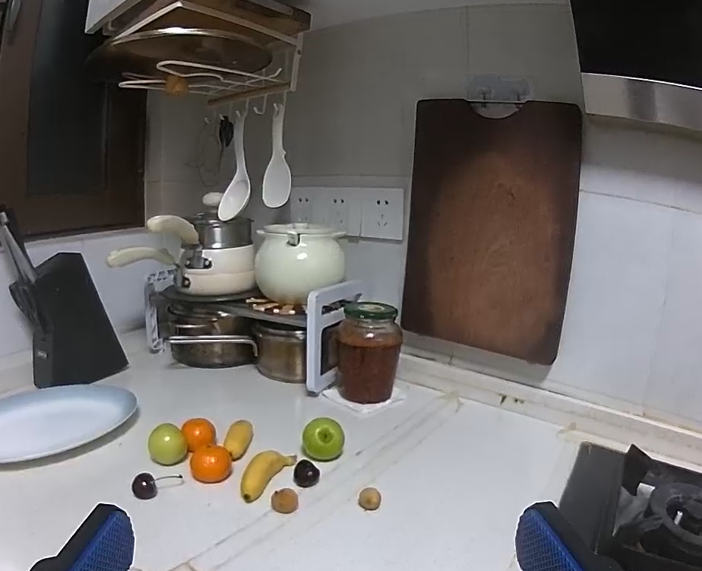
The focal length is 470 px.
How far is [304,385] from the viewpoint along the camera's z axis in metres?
0.77

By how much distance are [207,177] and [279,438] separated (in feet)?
1.94

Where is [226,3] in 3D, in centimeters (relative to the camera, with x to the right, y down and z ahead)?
(-17.2, -42.8, 58.9)

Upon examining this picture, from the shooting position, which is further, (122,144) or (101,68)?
(122,144)

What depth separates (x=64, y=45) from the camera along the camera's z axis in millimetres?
729

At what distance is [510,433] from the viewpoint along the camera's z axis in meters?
0.63

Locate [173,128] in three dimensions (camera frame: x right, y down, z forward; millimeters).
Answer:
(-369, -350, 917)

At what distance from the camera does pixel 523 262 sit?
66.0 cm

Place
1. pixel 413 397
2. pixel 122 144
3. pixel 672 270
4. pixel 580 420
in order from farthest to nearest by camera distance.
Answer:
pixel 122 144, pixel 413 397, pixel 580 420, pixel 672 270

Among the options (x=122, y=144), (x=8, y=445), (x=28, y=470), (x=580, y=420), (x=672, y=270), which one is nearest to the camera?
(x=28, y=470)

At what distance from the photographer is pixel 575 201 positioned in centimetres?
60.7

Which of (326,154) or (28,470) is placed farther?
(326,154)

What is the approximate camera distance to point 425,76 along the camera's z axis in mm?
735

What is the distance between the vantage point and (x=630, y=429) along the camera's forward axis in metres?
0.59

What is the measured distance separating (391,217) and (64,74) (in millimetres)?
712

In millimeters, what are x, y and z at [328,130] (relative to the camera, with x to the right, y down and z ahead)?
(-39, -297, 859)

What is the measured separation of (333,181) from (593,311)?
506mm

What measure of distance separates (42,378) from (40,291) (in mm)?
163

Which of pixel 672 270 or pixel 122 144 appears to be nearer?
pixel 672 270

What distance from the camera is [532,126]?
62.8 cm

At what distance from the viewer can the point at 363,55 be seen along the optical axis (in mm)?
794

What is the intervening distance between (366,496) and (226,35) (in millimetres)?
632

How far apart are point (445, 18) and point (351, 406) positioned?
2.180ft
